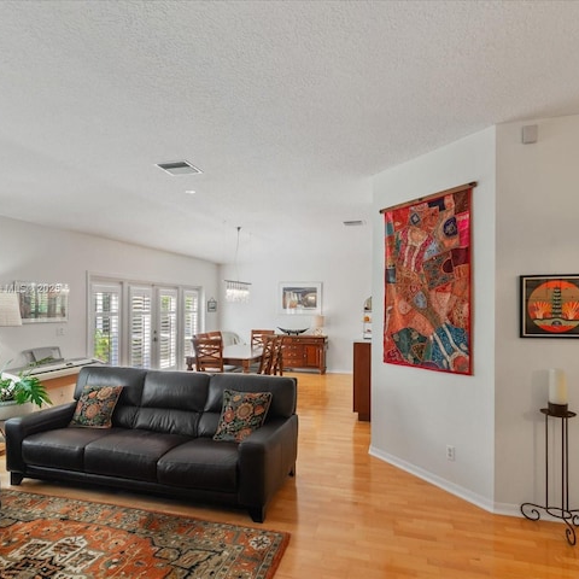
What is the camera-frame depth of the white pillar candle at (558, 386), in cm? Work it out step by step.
Edges: (558, 368), (558, 404)
Physical size across the line of sight ~ 23.5 cm
Apparent size = 404 - 368 = 36 px
Focal length ~ 400 px
Depth = focal length * physical size / apparent size = 400 * 23.5 / 36 = 261.1 cm
